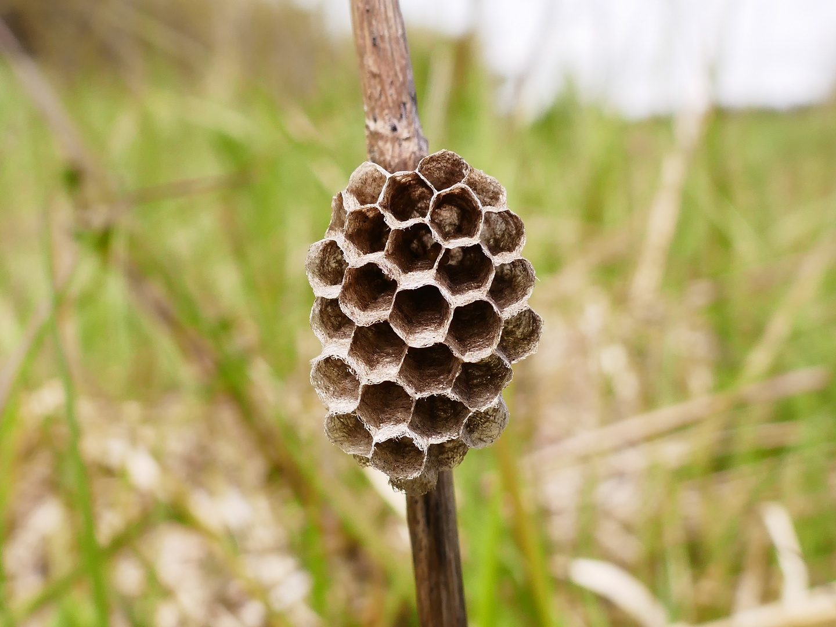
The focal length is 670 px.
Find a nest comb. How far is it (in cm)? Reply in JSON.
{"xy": [419, 316], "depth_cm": 6.3}
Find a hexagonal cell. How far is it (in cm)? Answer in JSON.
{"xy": [429, 370], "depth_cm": 6.1}
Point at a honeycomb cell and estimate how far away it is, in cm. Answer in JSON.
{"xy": [421, 316], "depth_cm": 6.3}
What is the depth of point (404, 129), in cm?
5.5
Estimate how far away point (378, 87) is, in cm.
5.4
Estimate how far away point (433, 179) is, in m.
0.06
